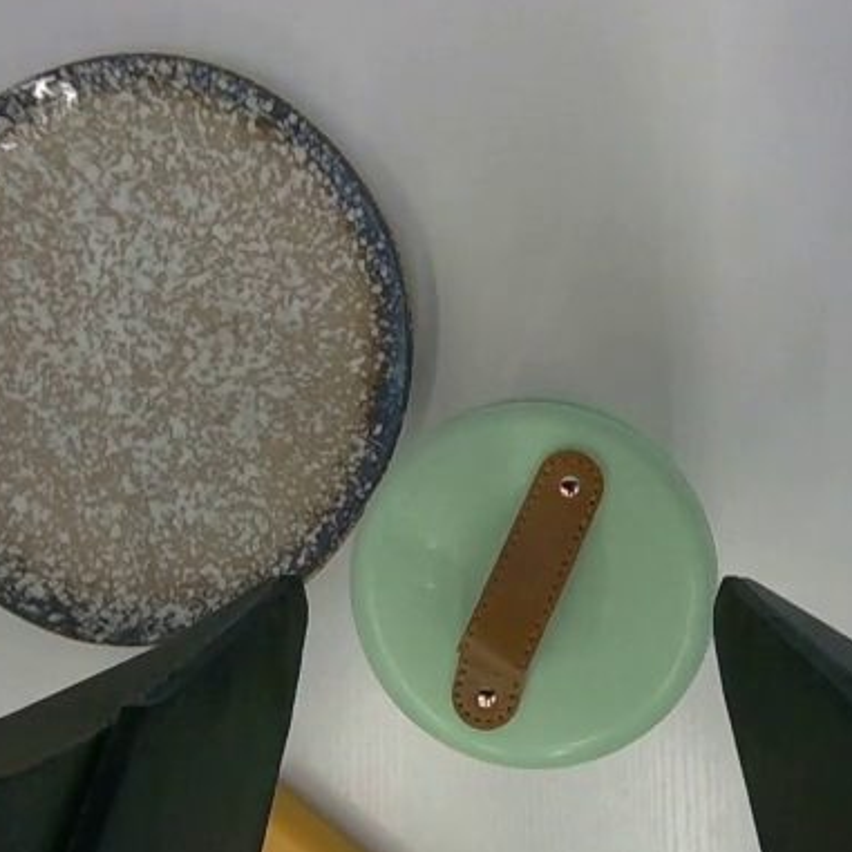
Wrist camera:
Let's figure out how wide the brown handle at (504, 631) is. Reply in plain English.
Answer:
Just about 0.018 m.
Estimate the physical length of the brown handle at (504, 631) from the picture. Reply in plain English.
Answer:
Around 0.081 m, longest side.
From where this photo was taken, how far away is the lid at (625, 640)? Reply in plain English.
Answer:
0.242 m or so.
How far away does the brown handle at (504, 631) sit from the point where this was shot? Reply in plain English.
Answer:
About 0.228 m.
